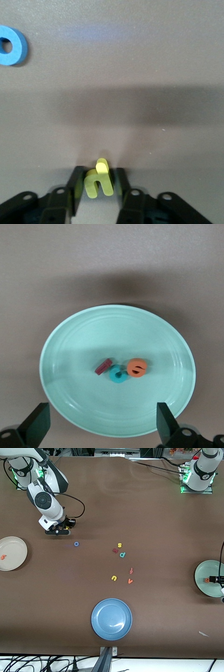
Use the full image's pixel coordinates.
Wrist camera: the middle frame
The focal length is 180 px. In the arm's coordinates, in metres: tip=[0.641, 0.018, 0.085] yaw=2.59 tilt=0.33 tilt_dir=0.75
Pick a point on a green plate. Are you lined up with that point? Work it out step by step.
Green plate: at (72, 346)
Going straight down, the gripper lands at: (112, 360)
Gap right in the image ≈ -0.050 m
Gap up in the image ≈ 0.022 m
Image right, in the arm's axes = (cos(yaw), sin(yaw)) = (cos(2.59), sin(2.59)) = (-0.852, 0.524)
Image up, in the arm's axes = (-sin(yaw), cos(yaw)) = (-0.524, -0.852)
Move = gap right × image right + gap up × image up = -0.050 × (-0.852, 0.524) + 0.022 × (-0.524, -0.852) = (0.031, -0.045) m
New position = tip + move = (0.641, 0.018) + (0.031, -0.045) = (0.672, -0.027) m
Distance to move = √(0.031² + (-0.045)²) = 0.055 m
Lined up (within 0.02 m)? 0.055 ≥ 0.02, so no
